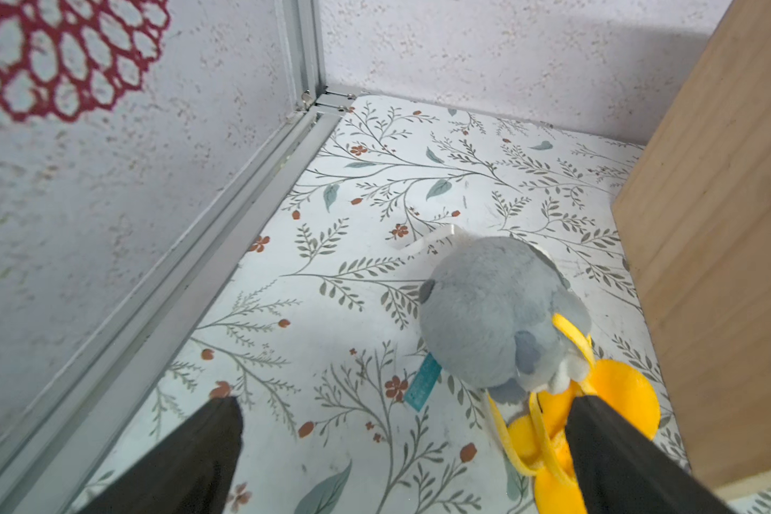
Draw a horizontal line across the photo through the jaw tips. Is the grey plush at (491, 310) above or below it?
Above
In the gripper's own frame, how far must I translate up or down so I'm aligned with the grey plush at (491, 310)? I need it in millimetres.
Down: 32 millimetres
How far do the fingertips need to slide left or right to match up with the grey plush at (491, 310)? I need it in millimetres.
Right: 38 millimetres
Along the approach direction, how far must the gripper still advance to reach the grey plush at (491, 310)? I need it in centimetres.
7.5 centimetres
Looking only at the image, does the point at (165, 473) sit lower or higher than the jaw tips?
Lower
